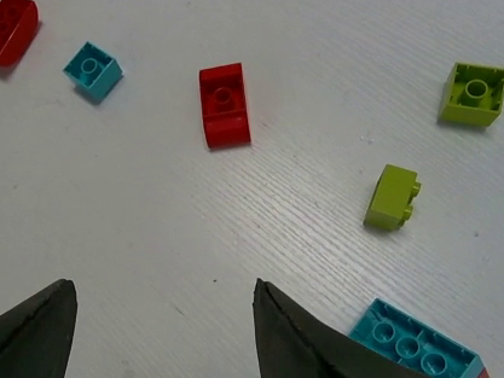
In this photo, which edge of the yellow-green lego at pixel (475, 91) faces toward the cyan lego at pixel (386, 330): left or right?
Left.
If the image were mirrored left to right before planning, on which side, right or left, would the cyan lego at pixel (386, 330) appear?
Left.
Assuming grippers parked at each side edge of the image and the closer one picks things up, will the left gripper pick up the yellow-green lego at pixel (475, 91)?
No.
